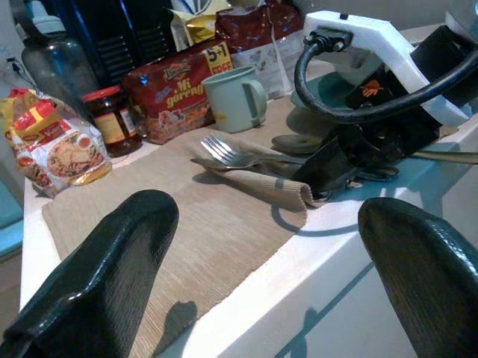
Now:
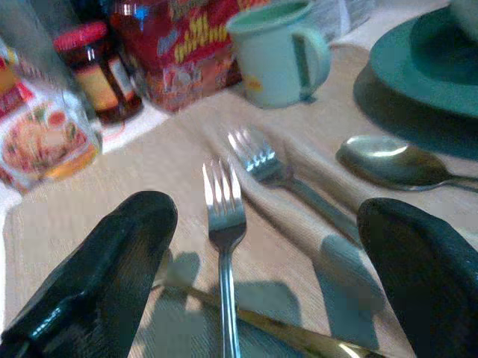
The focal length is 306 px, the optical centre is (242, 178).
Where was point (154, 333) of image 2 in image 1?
hidden
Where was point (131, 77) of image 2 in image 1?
[134, 124]
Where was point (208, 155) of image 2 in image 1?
[191, 159]
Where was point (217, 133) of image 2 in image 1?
[197, 150]
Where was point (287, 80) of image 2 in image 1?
[242, 113]
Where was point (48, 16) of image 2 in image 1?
[79, 82]
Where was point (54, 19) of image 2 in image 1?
[82, 84]
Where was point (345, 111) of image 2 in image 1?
[280, 128]
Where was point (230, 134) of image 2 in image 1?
[205, 148]
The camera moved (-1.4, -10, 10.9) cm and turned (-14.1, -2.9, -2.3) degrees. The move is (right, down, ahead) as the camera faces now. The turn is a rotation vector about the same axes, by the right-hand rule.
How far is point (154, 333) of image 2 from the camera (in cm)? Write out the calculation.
Match in image 1: hidden, so can't triangulate
Estimated depth ≈ 15.5 cm
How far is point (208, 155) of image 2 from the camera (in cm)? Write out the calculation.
Match in image 1: (191, 159)
Lens distortion: small
Without the rotation = (191, 159) rotated by (14.1, 2.9, 2.3) degrees = (207, 79)
Parallax in y = 79 − 155 = -76 px
Pixels from centre = 79 − 178 = -99 px
Depth = (focal length × move down − pixels from centre × move ahead) ÷ parallax = (306 × (-10) − (-99) × 10.9) ÷ (-76) = (-3060 − (-1079.1)) ÷ (-76) = -1980.9 ÷ (-76) = 26.1 cm
